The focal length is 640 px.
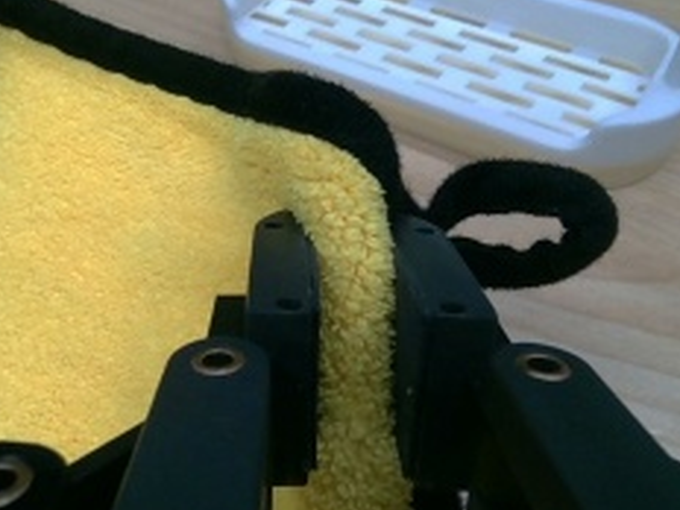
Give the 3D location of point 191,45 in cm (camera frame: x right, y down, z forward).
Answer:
(-6.0, -8.5, 25.2)

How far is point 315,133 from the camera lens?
106 mm

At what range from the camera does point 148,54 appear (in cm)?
12.7

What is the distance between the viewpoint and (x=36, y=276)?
0.410ft

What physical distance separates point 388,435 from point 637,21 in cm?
18.4

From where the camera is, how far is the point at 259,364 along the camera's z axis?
0.069m

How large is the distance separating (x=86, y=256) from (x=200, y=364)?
65mm

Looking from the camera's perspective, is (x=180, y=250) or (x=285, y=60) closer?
(x=180, y=250)

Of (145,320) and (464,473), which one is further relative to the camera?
(145,320)

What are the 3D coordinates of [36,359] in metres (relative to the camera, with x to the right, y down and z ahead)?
(-0.059, 0.020, 0.120)

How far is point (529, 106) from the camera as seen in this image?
20.5 centimetres

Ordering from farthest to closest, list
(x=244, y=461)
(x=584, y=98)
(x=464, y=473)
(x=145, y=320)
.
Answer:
(x=584, y=98) > (x=145, y=320) > (x=464, y=473) > (x=244, y=461)

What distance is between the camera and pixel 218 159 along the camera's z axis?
0.116m

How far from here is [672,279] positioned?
176mm

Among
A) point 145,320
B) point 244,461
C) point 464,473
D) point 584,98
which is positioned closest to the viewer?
point 244,461

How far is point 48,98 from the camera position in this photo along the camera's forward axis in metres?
0.135

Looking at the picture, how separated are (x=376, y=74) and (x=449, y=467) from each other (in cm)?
15.9

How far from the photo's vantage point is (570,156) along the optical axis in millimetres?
189

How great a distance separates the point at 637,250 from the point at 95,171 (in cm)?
14.4

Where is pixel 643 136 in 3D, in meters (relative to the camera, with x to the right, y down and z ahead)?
(0.085, -0.033, 0.185)

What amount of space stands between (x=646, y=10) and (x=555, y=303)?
6.38 inches
